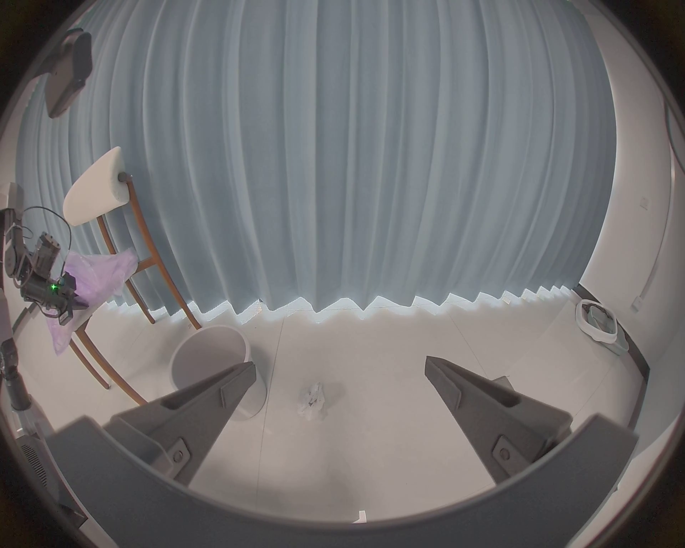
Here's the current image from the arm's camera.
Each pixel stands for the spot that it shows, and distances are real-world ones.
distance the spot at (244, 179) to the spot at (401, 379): 0.806 m.
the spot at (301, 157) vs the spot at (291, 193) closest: The spot at (301, 157).
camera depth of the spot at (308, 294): 0.794 m.
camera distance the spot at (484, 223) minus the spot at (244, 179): 0.123 m.
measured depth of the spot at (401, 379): 0.545 m.
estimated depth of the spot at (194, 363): 0.411 m.
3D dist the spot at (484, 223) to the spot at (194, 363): 1.106 m.
